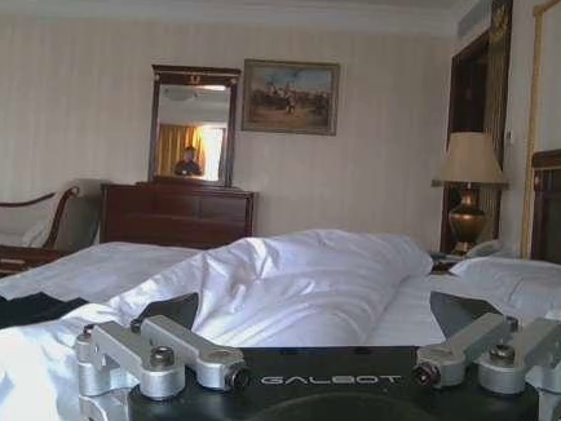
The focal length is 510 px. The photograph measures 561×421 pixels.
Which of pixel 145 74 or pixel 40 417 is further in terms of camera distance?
pixel 145 74

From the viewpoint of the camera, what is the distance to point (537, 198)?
246.3cm

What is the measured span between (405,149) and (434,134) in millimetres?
277

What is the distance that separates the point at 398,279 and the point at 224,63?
9.794 feet

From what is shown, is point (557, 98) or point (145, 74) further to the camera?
point (145, 74)

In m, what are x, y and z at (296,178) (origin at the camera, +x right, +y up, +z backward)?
(0.136, 0.270, -4.287)

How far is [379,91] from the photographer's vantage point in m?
4.229

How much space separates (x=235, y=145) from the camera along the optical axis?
168.65 inches

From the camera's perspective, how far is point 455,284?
83.15 inches

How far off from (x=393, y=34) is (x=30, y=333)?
4.141m

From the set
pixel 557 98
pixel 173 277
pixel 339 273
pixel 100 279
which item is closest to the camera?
pixel 173 277

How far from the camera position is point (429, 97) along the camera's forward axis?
13.845ft

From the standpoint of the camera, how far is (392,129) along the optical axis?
4243 mm

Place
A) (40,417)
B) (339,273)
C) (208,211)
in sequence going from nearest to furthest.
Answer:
(40,417) → (339,273) → (208,211)

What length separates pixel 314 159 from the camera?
4274 millimetres

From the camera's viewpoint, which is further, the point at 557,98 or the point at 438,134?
the point at 438,134

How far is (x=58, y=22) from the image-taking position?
4271mm

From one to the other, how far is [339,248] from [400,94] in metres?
3.143

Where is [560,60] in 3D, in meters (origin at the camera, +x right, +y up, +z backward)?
(1.361, 0.733, -2.415)

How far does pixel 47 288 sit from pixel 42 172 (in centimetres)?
322.4

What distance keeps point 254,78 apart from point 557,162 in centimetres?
261.4

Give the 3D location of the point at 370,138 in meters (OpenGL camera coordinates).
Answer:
(0.755, 0.606, -4.252)

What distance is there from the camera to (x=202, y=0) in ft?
13.835
